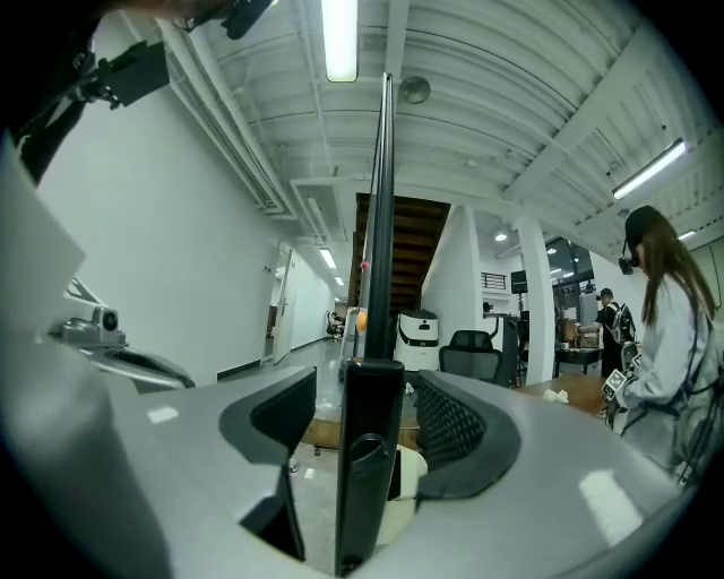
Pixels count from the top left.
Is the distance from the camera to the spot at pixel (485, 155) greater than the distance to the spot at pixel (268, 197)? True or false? false
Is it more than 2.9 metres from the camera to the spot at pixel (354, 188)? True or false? false
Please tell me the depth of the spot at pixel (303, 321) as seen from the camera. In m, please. 3.74 metres
